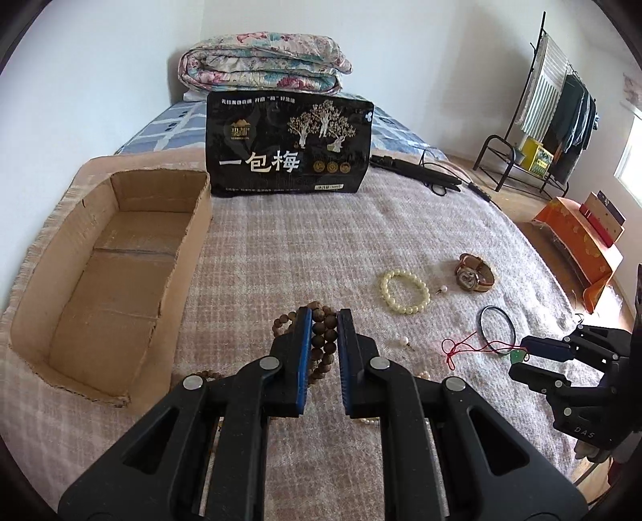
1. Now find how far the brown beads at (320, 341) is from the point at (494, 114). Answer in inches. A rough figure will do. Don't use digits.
Ninety-five inches.
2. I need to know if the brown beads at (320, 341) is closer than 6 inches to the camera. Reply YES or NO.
YES.
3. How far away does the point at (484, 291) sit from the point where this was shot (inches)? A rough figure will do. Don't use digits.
Eleven inches.
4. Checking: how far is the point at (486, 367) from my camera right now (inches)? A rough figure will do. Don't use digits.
Eight inches.
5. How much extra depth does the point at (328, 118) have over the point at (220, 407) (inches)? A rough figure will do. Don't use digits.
Ten inches.
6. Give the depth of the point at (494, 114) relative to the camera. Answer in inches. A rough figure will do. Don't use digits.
Sixty inches.
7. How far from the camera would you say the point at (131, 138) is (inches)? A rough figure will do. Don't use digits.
Twenty-one inches.
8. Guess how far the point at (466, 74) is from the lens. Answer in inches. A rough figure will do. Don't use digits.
Fifty inches.
